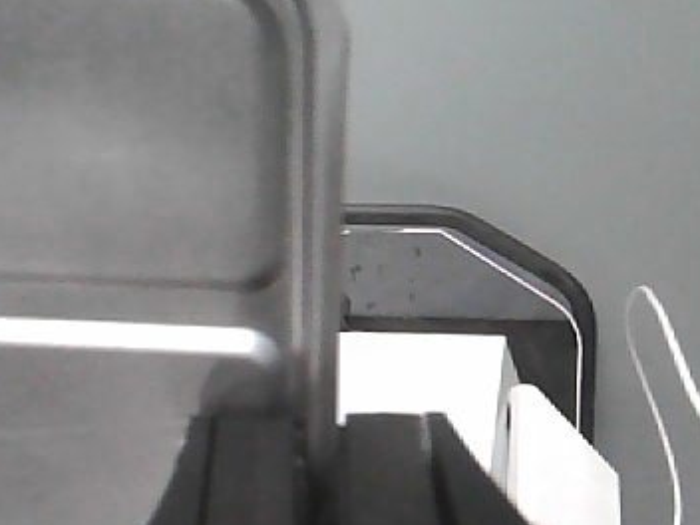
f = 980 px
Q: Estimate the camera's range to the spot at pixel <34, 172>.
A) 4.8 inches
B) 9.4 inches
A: A
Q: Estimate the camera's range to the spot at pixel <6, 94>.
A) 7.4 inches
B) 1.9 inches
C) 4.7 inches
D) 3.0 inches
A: C
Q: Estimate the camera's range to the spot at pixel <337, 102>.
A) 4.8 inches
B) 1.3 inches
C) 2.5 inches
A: A
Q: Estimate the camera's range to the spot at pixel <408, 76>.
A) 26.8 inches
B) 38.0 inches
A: B
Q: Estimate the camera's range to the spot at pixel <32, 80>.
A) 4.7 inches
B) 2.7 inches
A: A
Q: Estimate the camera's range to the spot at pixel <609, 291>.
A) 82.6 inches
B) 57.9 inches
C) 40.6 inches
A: C
